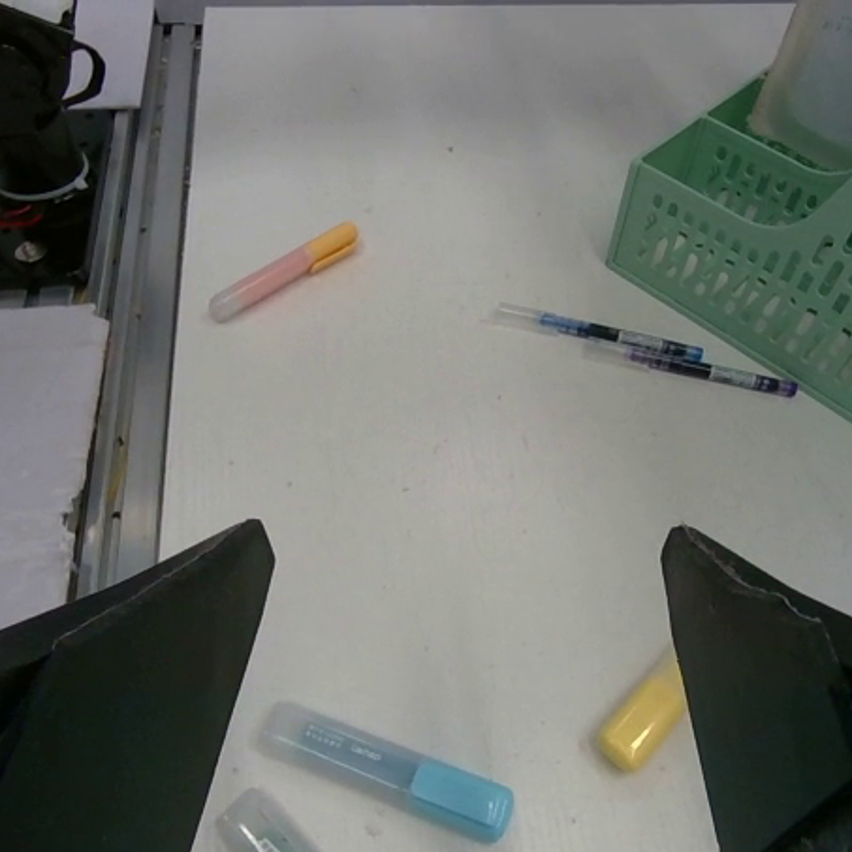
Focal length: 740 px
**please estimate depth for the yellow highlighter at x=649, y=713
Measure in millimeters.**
345 millimeters.

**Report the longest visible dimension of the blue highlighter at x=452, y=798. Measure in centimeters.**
12.0 centimeters.

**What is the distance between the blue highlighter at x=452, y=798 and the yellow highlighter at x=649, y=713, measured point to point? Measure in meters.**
0.099 meters.

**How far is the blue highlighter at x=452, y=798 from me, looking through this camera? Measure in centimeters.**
31.7 centimeters.

